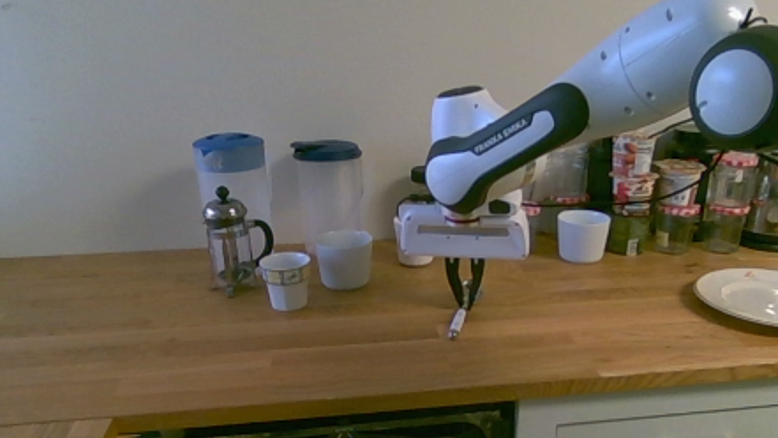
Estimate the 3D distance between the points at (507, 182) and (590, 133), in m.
0.163
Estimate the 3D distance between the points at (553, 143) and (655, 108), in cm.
11.1
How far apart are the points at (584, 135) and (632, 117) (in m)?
0.052
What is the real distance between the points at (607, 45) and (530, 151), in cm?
13.4
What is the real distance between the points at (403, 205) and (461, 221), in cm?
10.0
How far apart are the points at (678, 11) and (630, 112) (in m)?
0.107
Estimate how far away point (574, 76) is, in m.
0.755
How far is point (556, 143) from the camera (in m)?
0.778
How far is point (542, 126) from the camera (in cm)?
77.7
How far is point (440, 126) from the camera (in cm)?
97.4
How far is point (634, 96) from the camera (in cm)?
72.8
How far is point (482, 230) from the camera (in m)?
1.067
